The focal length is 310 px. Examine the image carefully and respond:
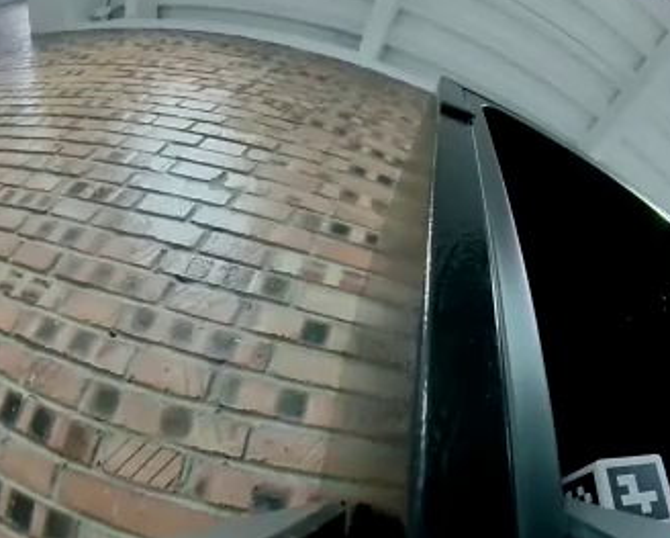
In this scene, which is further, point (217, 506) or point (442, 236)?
point (217, 506)

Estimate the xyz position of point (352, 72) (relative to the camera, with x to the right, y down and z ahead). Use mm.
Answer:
(31, -855, 1318)

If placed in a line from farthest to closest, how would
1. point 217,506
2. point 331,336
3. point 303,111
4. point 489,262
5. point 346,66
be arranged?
point 346,66 > point 303,111 > point 331,336 > point 217,506 > point 489,262

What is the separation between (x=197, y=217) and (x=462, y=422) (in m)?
0.625

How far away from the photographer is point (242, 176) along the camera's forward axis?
2.300ft

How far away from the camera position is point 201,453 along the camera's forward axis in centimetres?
34.5

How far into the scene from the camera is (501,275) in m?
0.098

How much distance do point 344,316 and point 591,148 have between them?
2.118 m

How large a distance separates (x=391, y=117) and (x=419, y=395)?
1.144 metres

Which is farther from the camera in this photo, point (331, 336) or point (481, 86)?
point (481, 86)

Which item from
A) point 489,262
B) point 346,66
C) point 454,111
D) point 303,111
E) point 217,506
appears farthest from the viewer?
point 346,66

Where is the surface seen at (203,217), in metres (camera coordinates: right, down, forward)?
(-0.246, -0.098, 0.606)

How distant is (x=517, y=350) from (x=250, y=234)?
0.559 metres

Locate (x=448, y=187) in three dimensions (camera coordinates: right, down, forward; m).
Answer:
(0.046, -0.036, 0.127)

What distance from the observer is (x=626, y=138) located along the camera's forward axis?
1.411 meters

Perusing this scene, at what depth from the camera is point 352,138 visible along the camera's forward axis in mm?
897

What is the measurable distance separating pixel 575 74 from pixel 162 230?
2101 mm

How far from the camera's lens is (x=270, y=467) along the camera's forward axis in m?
0.342

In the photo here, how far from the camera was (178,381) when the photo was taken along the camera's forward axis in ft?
1.321

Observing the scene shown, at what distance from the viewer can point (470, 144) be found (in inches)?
5.98

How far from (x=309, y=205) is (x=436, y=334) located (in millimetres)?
604

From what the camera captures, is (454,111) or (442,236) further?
(454,111)

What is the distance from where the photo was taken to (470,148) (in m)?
0.149
